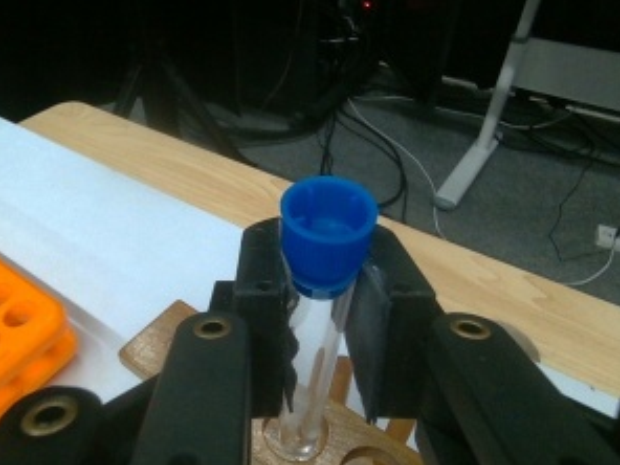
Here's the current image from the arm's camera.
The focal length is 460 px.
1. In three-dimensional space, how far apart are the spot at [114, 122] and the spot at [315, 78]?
114.9 centimetres
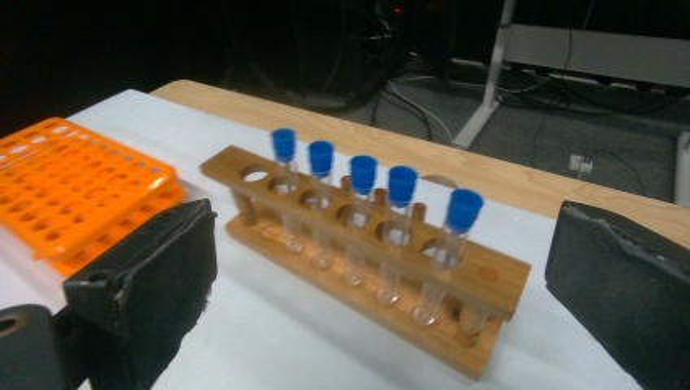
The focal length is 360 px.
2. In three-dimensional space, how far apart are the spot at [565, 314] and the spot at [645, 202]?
19.7 centimetres
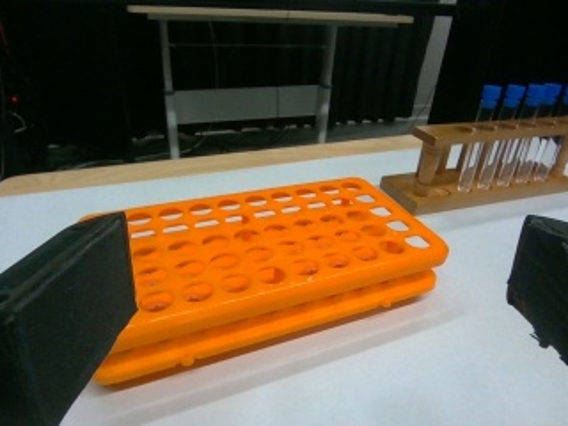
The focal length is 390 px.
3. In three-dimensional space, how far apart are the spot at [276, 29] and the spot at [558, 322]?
223.1 centimetres
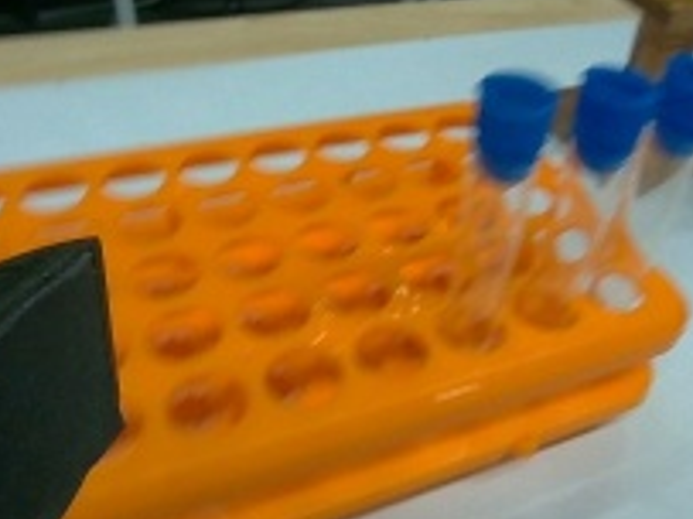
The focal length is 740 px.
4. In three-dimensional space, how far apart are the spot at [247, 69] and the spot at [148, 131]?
7.3 centimetres
